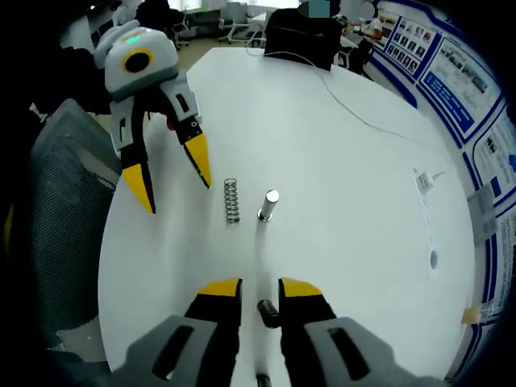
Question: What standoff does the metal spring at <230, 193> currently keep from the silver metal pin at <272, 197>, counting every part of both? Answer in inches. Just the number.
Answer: 1

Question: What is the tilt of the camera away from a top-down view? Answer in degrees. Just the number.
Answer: 25

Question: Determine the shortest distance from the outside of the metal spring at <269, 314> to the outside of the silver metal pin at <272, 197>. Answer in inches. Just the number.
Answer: 3

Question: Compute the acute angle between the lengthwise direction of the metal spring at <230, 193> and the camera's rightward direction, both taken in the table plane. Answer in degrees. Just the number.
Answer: 84

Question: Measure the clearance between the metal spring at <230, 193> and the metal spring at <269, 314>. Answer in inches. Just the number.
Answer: 4

